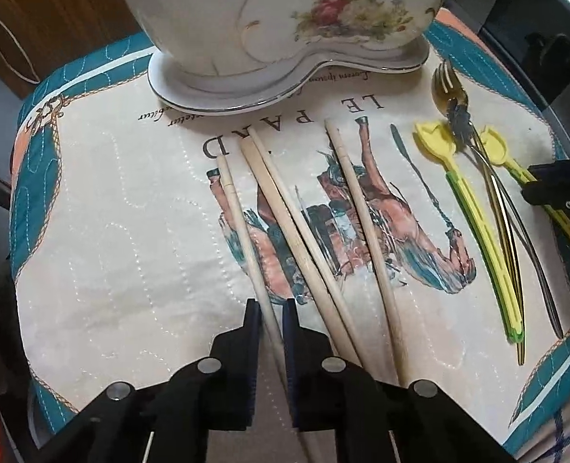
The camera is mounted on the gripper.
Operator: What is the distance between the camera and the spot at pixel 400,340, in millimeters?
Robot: Around 119 millimeters.
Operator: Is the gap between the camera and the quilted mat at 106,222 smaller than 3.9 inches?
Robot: Nope.
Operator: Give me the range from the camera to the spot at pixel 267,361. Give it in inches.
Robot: Around 4.6 inches.
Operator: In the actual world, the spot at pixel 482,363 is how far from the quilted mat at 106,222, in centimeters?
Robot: Around 21.0 centimeters.
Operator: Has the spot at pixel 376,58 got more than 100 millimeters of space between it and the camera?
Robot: Yep.
